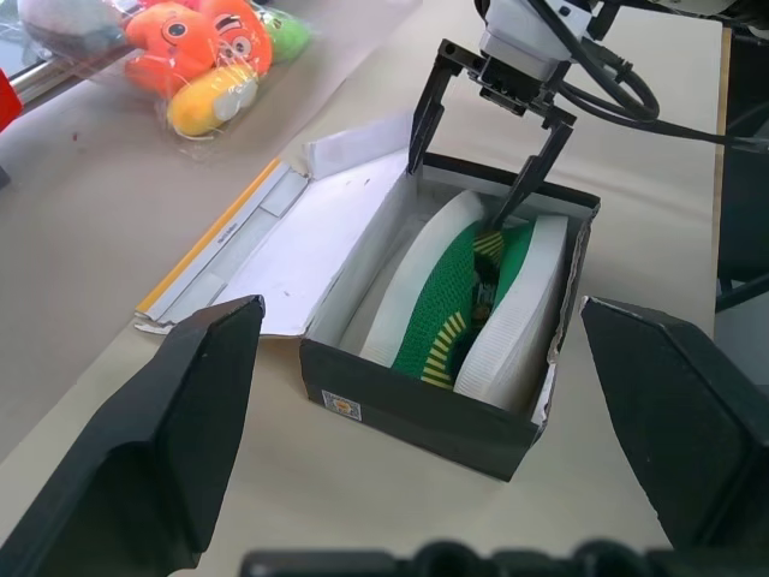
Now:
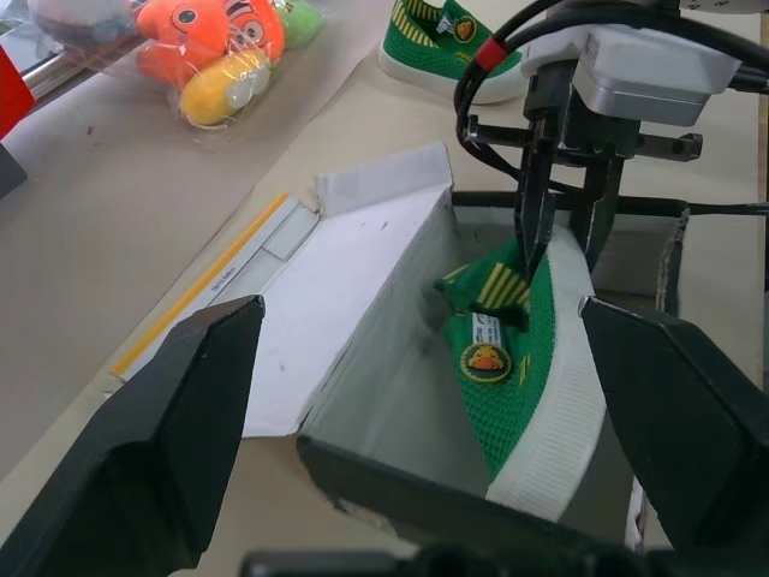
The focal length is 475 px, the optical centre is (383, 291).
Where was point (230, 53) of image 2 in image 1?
[218, 67]
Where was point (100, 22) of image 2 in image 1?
[90, 32]
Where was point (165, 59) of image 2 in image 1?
[154, 70]
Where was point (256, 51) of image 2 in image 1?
[244, 65]
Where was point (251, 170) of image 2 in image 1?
[237, 181]
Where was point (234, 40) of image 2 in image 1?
[223, 54]
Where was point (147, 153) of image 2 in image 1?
[133, 161]
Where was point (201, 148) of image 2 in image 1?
[187, 158]
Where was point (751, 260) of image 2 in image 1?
[705, 280]
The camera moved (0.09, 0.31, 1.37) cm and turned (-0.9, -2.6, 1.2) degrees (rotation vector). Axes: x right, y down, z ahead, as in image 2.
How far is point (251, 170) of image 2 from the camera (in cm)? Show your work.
Match in image 1: (237, 181)
Lens distortion: small
Without the rotation = (237, 181) rotated by (0.9, 2.6, -1.2) degrees = (257, 177)
Parallax in y = 177 - 170 = 7 px, too small to triangulate
Estimated depth ≈ 38.6 cm
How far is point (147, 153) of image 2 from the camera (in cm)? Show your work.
Match in image 1: (133, 161)
Lens distortion: small
Without the rotation = (133, 161) rotated by (0.9, 2.6, -1.2) degrees = (156, 161)
Parallax in x = 156 - 147 = 9 px, too small to triangulate
Estimated depth ≈ 40.8 cm
